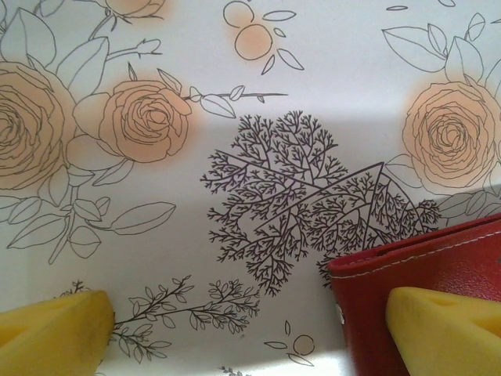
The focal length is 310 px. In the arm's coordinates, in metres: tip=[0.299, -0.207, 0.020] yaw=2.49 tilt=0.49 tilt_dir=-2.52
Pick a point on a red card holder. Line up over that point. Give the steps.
Red card holder: pixel (456, 260)
Spot straight below the gripper: (255, 293)
Error right in the picture ~ 0.061 m
Error up in the picture ~ 0.010 m
Picture right, in the arm's axes = (cos(yaw), sin(yaw)) = (cos(2.49), sin(2.49)) = (-0.795, 0.606)
Picture up, in the arm's axes = (-sin(yaw), cos(yaw)) = (-0.606, -0.795)
Move = error right * picture right + error up * picture up = 0.061 * (-0.795, 0.606) + 0.010 * (-0.606, -0.795) = (-0.055, 0.029) m
Goal = tip + move = (0.299, -0.207) + (-0.055, 0.029) = (0.244, -0.178) m
Length of the move = sqrt((-0.055)**2 + 0.029**2) = 0.062 m
Lined up to begin with (within 0.02 m)? 0.062 >= 0.02, so no
